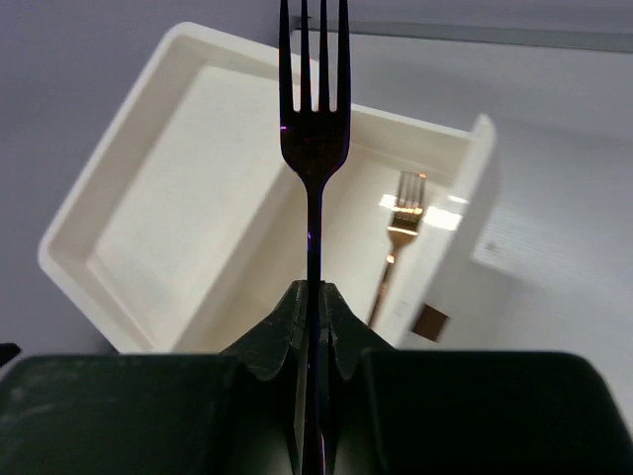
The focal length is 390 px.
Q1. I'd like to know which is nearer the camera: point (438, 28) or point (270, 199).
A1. That would be point (270, 199).

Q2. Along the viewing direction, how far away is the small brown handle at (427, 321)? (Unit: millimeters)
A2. 257 mm from the camera.

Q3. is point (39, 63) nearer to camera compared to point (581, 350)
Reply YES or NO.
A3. NO

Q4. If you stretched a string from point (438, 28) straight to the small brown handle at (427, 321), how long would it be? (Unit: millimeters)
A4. I'd say 480 mm.

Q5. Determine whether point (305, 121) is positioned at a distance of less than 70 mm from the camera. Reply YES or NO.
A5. NO

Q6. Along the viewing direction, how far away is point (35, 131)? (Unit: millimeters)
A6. The camera is 506 mm from point (35, 131).

